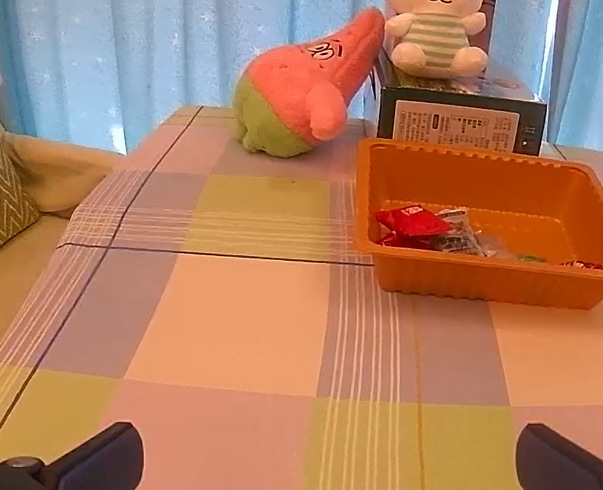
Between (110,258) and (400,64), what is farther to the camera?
(400,64)

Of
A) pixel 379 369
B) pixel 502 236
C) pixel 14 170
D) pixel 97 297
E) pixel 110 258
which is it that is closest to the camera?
pixel 379 369

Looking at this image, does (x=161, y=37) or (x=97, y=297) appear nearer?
(x=97, y=297)

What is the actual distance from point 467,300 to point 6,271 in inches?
37.73

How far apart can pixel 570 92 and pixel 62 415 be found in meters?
0.953

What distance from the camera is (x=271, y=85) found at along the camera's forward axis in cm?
72.4

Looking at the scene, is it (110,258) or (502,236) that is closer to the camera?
(110,258)

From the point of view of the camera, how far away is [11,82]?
1.355 metres

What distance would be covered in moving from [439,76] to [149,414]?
507mm

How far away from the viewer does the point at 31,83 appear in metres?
1.338

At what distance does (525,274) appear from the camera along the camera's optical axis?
0.473 metres

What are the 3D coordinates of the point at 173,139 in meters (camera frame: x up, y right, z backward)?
(0.156, -0.186, -0.814)

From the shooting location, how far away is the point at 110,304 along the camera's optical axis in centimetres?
49.0

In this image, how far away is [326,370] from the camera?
434 mm

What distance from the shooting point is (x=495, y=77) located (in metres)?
0.726

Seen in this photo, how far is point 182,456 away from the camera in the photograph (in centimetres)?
35.8

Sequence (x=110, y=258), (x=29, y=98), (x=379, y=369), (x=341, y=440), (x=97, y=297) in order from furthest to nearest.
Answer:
(x=29, y=98) > (x=110, y=258) > (x=97, y=297) > (x=379, y=369) > (x=341, y=440)

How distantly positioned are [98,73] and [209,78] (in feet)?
1.099

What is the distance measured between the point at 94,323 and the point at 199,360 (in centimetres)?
10.5

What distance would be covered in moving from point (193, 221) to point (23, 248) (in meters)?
0.739

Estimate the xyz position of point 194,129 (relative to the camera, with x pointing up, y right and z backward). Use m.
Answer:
(0.174, -0.161, -0.841)

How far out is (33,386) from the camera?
0.402 m

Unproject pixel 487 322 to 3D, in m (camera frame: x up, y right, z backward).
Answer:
(-0.068, 0.166, -0.489)
